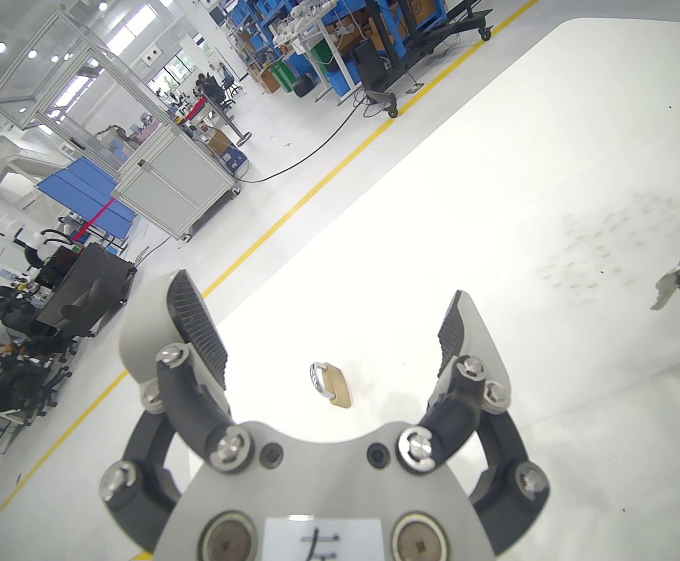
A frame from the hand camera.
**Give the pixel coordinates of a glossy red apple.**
I can't spot any glossy red apple.

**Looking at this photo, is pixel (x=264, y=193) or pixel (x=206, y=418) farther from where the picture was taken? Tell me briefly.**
pixel (x=264, y=193)

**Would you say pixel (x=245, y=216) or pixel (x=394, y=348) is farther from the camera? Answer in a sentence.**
My answer is pixel (x=245, y=216).

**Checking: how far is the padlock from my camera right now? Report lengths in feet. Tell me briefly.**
Roughly 0.9 feet.

